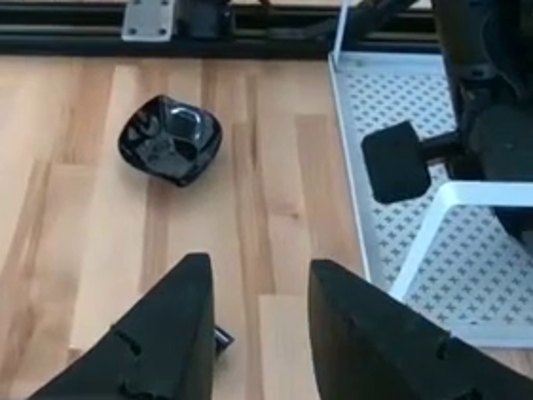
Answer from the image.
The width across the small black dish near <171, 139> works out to 80 mm.
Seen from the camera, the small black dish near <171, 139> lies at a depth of 522 mm.
